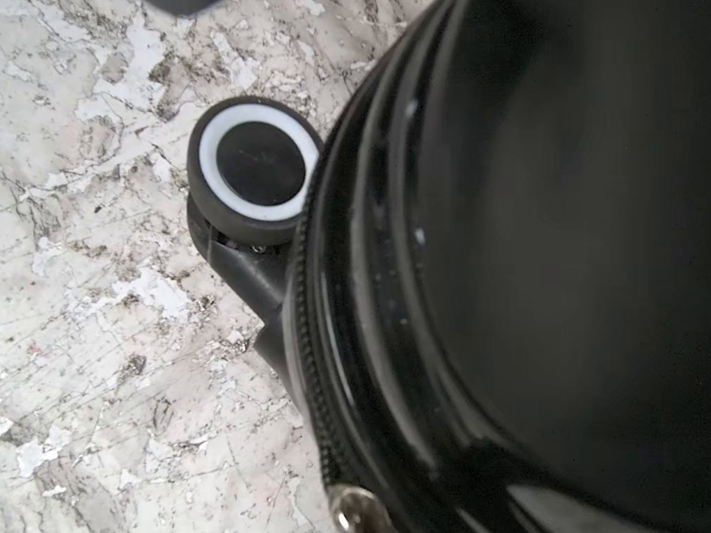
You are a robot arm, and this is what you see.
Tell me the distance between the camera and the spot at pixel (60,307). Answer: 7.6 inches
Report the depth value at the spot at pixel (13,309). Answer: 7.4 inches
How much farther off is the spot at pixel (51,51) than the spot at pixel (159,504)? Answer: 1.6 inches
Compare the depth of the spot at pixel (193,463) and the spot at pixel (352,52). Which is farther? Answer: the spot at pixel (352,52)
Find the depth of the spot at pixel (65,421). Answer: 7.1 inches
